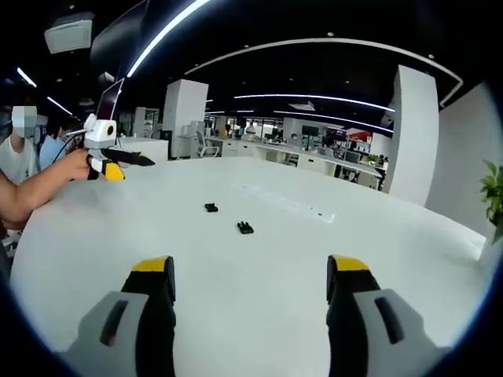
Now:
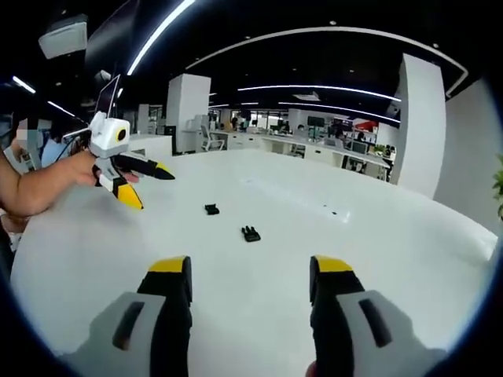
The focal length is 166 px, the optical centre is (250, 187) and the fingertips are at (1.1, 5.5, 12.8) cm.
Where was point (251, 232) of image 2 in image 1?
[246, 227]
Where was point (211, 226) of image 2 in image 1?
[210, 223]
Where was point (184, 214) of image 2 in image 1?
[183, 212]
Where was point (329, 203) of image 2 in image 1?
[320, 208]
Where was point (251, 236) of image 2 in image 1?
[245, 230]
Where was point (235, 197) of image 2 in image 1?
[231, 199]
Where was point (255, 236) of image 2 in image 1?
[249, 230]
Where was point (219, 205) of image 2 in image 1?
[217, 204]
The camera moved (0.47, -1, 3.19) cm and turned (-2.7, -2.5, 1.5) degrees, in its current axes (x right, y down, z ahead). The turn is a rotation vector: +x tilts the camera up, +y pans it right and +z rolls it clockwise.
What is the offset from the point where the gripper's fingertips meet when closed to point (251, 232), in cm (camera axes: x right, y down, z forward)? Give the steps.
Match in image 1: (246, 227)
Lens distortion: too large to triangulate
Estimated depth ≈ 22.3 cm
Right of the camera ≈ 0.2 cm
Down from the camera ≈ 6.3 cm
From the fingertips = (right, down, depth) − fingertips = (0.2, 6.3, 22.3) − (1.1, 5.5, 12.8) = (-0.9, 0.8, 9.5) cm
Between the fingers? no
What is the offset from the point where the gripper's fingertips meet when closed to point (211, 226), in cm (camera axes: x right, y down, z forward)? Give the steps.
Match in image 1: (210, 223)
Lens distortion: too large to triangulate
Estimated depth ≈ 23.7 cm
Right of the camera ≈ -5.8 cm
Down from the camera ≈ 5.8 cm
From the fingertips = (right, down, depth) − fingertips = (-5.8, 5.8, 23.7) − (1.1, 5.5, 12.8) = (-6.9, 0.3, 10.9) cm
Between the fingers? no
